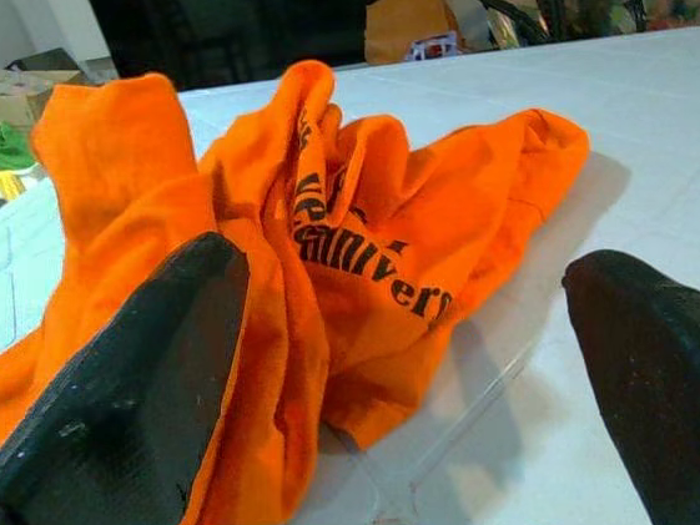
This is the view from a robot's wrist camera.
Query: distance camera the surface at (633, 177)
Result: 13.3in
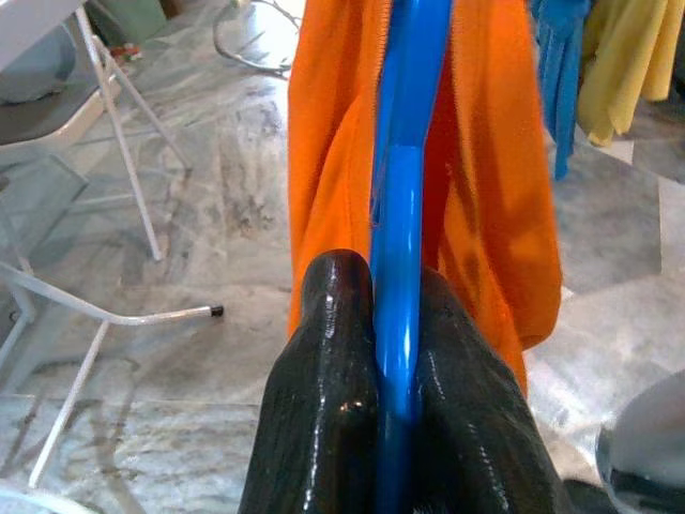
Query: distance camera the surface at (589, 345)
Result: 33.0in
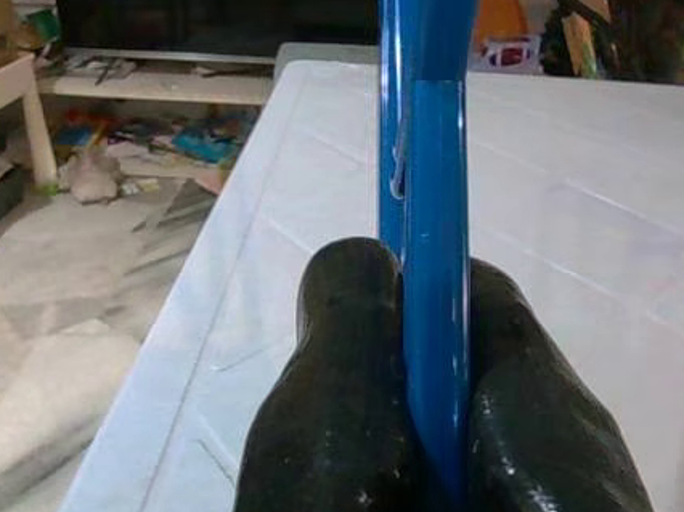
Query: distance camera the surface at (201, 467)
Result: 9.5in
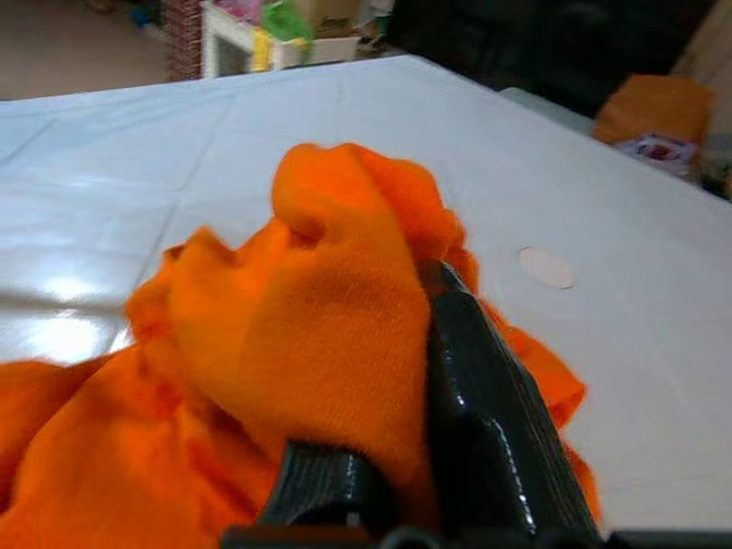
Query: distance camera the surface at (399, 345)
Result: 2.4in
